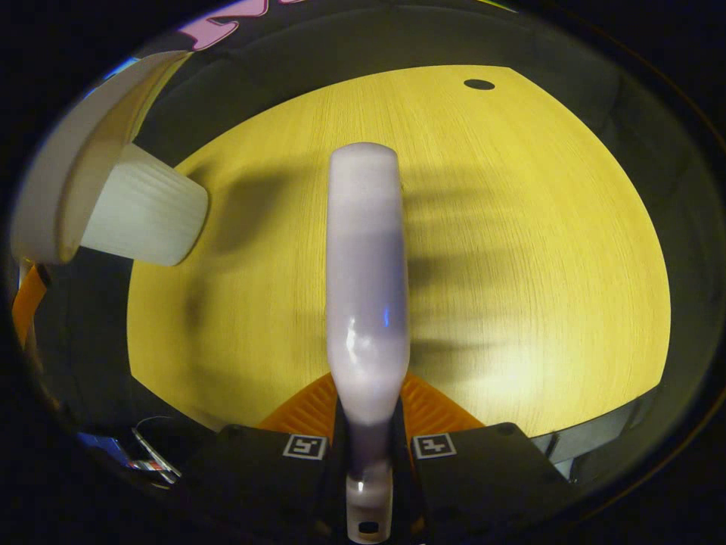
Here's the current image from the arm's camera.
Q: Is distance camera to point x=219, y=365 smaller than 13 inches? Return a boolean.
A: true
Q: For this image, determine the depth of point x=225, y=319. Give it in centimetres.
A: around 21.0 centimetres
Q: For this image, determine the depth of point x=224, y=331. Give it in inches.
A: around 8.2 inches
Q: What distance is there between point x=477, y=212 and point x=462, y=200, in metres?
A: around 0.015 metres
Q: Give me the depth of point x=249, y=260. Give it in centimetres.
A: around 21.8 centimetres
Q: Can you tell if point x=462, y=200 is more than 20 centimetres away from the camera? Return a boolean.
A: false
